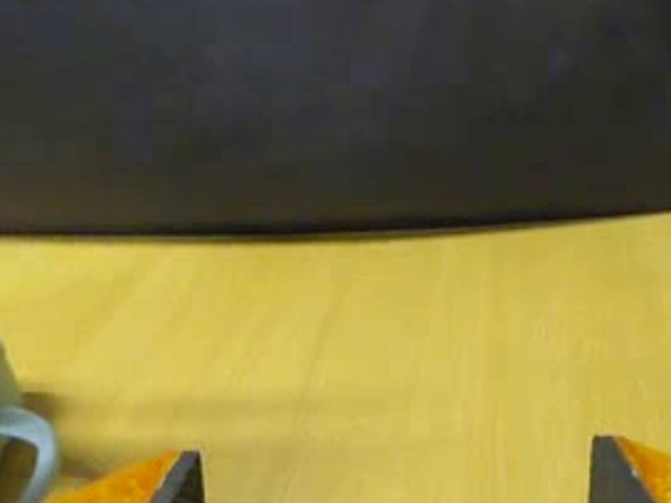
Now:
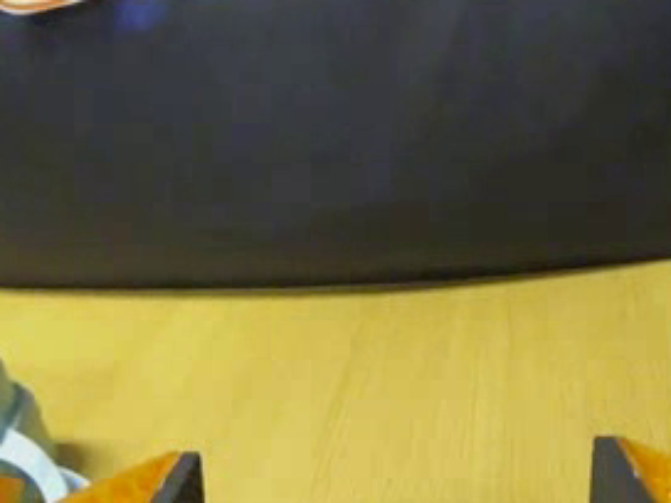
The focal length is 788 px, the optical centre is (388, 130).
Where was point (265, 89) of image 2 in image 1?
[250, 32]
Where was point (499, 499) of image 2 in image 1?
[481, 459]
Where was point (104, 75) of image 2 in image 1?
[89, 15]
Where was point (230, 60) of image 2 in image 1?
[216, 1]
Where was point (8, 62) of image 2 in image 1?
out of view
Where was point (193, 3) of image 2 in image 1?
out of view
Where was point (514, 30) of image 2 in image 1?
out of view
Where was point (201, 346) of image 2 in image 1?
[180, 295]
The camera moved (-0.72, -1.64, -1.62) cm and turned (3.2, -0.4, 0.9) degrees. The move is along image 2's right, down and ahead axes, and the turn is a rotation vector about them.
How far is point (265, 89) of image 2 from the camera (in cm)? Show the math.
Match in image 1: (250, 32)
Lens distortion: too large to triangulate
Depth by eye ≈ 68.0 cm
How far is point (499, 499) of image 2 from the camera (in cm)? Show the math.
Match in image 1: (481, 459)
Lens distortion: too large to triangulate
Depth by eye ≈ 43.9 cm
